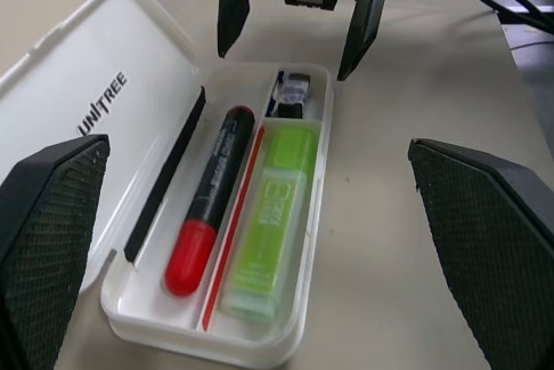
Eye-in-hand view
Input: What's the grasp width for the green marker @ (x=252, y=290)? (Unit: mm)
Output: 23 mm
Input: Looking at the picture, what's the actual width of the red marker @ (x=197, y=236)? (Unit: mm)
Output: 17 mm
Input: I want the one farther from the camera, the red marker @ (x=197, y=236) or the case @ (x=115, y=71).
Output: the case
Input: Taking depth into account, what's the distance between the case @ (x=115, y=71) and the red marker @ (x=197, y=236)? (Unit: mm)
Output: 107 mm
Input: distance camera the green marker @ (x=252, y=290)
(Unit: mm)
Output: 197 mm
